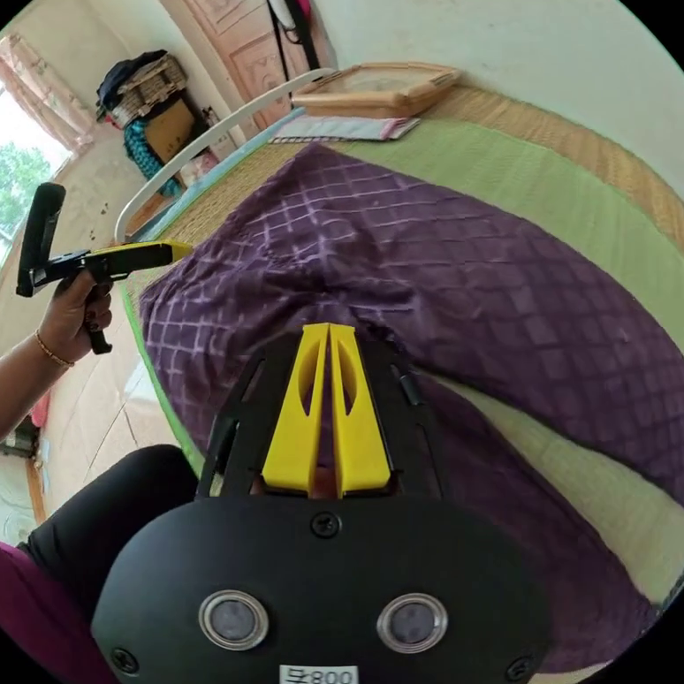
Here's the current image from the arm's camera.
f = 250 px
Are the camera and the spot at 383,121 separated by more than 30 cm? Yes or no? Yes
